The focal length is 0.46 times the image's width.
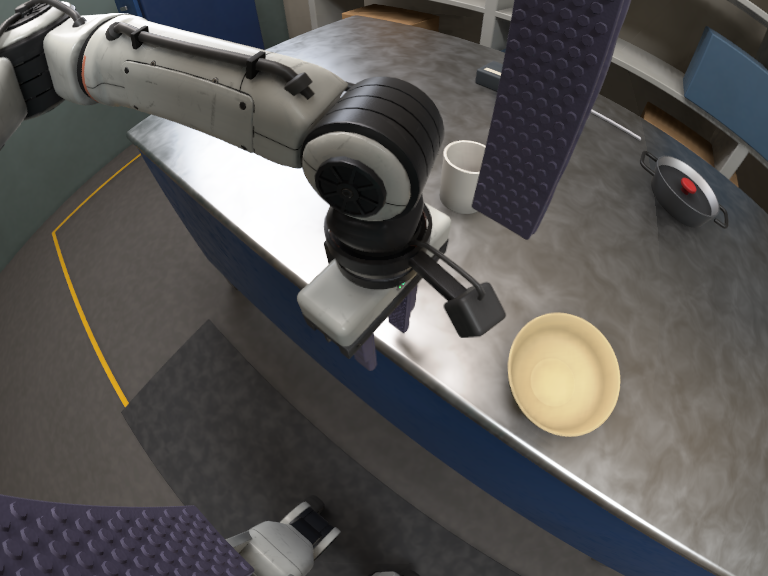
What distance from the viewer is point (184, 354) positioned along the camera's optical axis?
129.4 cm

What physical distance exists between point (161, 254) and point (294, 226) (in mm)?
1472

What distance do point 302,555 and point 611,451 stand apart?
50.7 centimetres

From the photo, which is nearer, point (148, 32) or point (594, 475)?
point (148, 32)

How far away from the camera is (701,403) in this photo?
35.9 centimetres

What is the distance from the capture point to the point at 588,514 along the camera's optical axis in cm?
41.2

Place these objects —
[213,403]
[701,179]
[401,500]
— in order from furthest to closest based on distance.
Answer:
[213,403]
[401,500]
[701,179]

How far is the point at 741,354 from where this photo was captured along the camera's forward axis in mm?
389

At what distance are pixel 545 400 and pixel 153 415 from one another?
4.684ft

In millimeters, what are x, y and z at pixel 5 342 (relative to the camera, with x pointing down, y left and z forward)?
(353, 2451, 1296)

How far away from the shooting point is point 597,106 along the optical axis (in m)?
0.75

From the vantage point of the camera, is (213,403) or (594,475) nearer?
(594,475)

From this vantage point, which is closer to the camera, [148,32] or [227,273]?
[148,32]

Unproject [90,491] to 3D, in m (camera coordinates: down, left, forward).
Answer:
(0.885, 1.277, 0.962)

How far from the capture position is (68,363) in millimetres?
1260

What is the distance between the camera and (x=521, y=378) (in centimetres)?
39.0

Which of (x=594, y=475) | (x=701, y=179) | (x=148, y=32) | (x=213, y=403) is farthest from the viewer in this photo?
(x=213, y=403)

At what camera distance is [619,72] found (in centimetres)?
135.0

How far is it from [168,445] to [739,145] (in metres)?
2.52

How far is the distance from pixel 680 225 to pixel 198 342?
163.7 cm

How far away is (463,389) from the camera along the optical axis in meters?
0.40

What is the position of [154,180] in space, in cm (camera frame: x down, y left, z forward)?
(-70.9, 151.5, 190.2)
